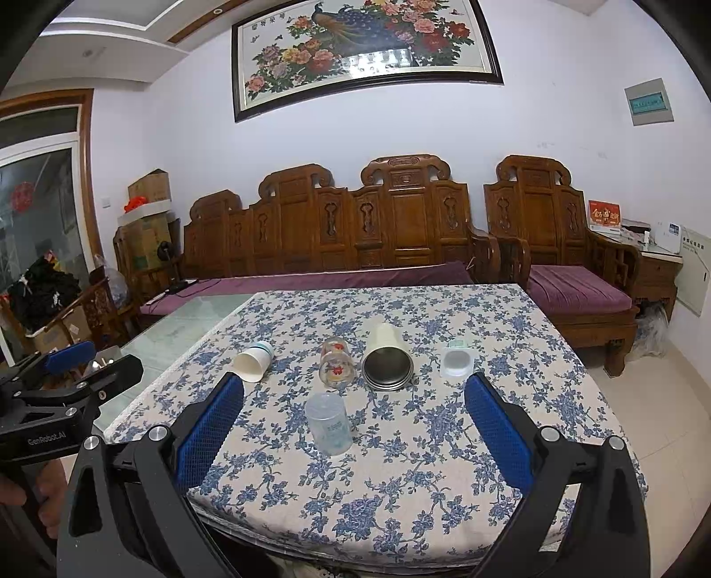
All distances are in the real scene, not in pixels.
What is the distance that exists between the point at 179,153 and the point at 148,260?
94.7 centimetres

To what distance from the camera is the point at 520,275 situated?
0.922 metres

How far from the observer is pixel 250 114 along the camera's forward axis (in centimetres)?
150.1

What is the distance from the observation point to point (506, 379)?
444mm

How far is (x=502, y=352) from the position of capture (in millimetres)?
521

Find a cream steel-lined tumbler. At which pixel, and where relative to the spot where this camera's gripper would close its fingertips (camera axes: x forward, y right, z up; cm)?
[386, 360], offset (36.4, 5.9, -7.6)

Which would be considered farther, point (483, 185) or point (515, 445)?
point (483, 185)

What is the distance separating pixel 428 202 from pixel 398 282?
535mm

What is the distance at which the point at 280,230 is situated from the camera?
170.6cm

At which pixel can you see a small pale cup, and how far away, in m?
[456, 361], 0.474 m

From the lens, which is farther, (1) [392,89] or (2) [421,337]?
(1) [392,89]

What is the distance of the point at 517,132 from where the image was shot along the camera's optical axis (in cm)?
120.5

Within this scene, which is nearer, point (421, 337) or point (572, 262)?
point (421, 337)

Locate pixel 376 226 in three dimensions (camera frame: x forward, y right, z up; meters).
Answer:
(1.557, 0.128, 0.426)

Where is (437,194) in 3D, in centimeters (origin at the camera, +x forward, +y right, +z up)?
(143.8, 47.6, 59.8)

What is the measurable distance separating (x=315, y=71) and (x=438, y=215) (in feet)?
4.127

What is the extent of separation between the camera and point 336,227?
1.615 m

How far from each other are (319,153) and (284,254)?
0.691 meters

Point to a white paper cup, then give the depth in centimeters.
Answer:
(252, 361), 52.4 centimeters

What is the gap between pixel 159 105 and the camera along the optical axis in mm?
1588
